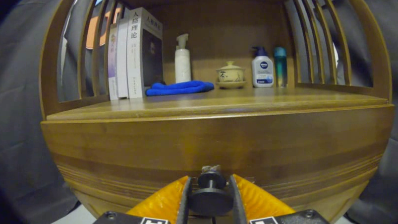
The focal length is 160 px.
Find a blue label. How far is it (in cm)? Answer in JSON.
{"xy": [264, 65], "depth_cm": 40.6}
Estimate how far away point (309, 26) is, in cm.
30.0
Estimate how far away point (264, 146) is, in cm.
13.3
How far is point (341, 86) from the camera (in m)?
0.24
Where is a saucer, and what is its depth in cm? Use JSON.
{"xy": [231, 86], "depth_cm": 39.2}
